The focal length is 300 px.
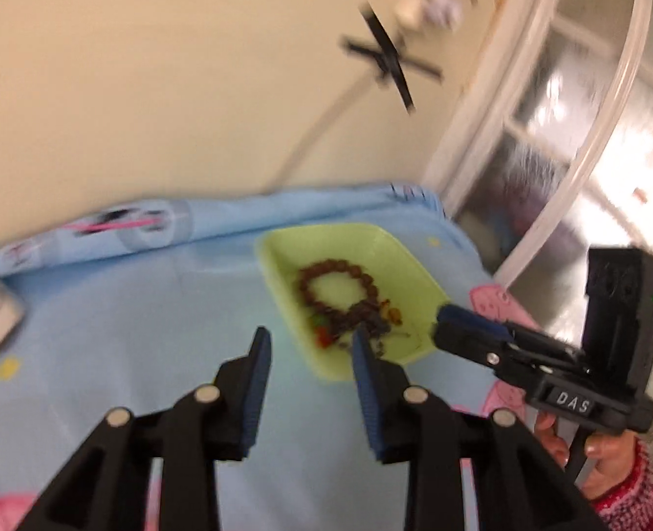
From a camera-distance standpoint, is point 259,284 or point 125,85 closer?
point 125,85

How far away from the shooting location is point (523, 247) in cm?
49.0

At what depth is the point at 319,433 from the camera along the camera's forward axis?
21.9 cm

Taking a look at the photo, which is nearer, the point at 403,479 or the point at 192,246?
the point at 403,479

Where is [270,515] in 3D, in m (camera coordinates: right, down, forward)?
(-0.037, 0.178, 0.158)

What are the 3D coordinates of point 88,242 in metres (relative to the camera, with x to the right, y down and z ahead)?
(-0.230, -0.024, 0.227)

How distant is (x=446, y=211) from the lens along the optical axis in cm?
64.7

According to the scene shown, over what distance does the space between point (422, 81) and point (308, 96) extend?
0.22 meters

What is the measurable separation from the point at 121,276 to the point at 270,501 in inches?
9.75

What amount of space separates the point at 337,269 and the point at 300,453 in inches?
8.24

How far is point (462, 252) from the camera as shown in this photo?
1.733ft

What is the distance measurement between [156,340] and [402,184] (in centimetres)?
49.8

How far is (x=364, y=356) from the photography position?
10.1 centimetres

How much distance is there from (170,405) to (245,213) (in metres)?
0.23

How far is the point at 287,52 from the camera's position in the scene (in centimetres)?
26.3

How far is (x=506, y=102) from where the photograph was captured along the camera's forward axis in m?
0.46

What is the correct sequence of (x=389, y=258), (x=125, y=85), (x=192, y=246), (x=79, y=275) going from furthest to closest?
(x=389, y=258)
(x=192, y=246)
(x=79, y=275)
(x=125, y=85)

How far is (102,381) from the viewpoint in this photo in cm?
18.0

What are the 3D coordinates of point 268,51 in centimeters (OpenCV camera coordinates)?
(-5.6, -22.2, 25.1)

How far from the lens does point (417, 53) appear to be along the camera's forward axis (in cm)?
36.0

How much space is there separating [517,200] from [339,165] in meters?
0.38

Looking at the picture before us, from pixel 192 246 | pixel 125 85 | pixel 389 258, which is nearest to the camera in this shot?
pixel 125 85

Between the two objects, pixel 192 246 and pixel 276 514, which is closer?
pixel 276 514
